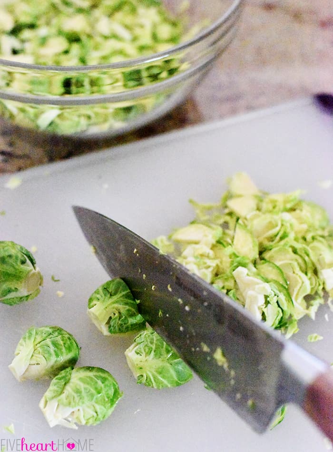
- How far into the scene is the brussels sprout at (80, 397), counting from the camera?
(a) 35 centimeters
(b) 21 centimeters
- a
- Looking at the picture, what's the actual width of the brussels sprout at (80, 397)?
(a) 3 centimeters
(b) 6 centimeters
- a
